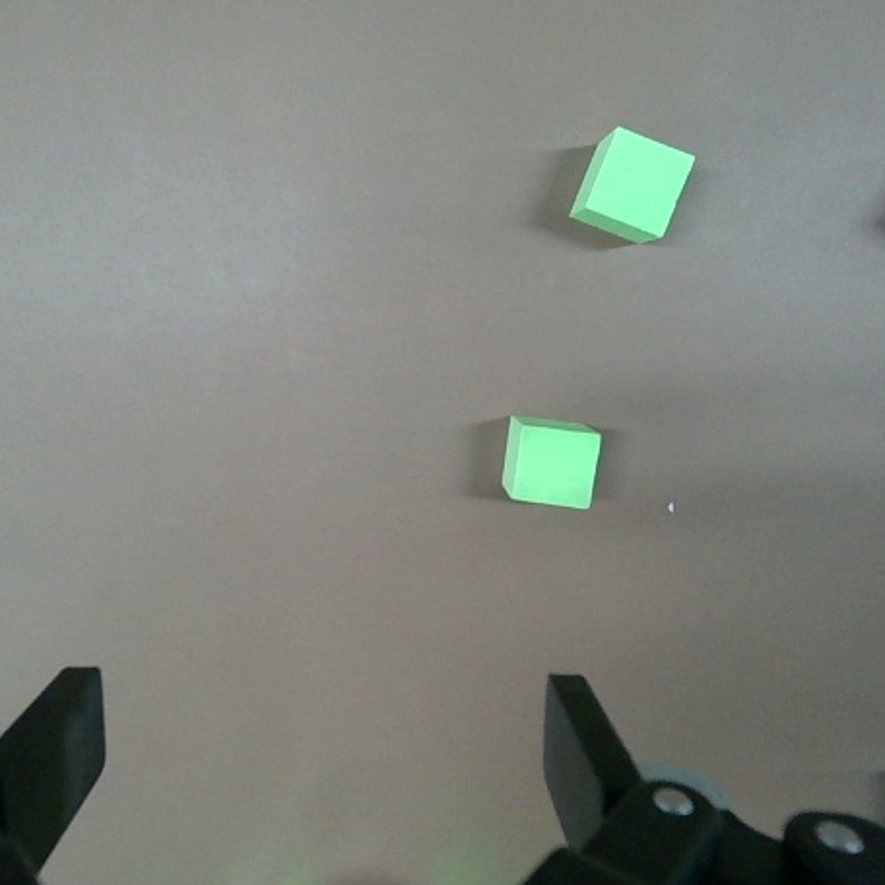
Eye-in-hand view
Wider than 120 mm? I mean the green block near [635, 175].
no

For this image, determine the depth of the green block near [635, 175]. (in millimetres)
537 mm

